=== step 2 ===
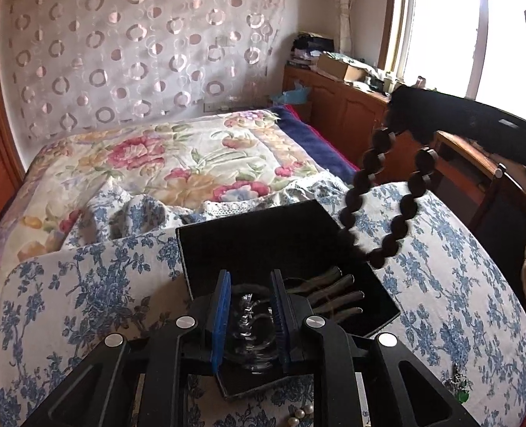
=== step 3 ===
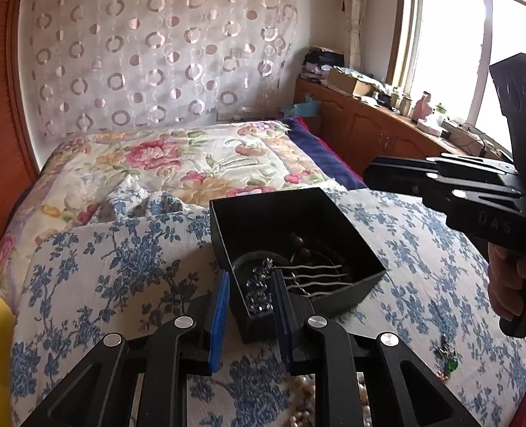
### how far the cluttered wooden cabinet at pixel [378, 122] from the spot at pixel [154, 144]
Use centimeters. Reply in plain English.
It comes to 136.0 cm.

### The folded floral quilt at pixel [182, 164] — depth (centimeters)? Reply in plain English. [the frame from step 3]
About 93.6 cm.

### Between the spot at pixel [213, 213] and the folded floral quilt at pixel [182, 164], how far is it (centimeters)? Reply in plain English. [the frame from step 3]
It's about 80.3 cm.

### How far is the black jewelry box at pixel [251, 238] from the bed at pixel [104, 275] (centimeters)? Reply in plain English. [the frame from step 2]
Just about 15.2 cm.

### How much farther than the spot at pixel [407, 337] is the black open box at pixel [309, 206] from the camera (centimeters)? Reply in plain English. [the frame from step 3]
It's 8.2 cm farther away.

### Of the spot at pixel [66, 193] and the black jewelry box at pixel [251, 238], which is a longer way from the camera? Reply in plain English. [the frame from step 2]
The spot at pixel [66, 193] is the more distant one.

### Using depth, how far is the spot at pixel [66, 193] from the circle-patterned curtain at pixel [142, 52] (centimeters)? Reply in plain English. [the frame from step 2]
Around 132.5 cm, point to point.

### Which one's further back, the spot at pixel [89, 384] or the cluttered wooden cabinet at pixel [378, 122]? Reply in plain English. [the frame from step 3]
The cluttered wooden cabinet at pixel [378, 122], I'd say.

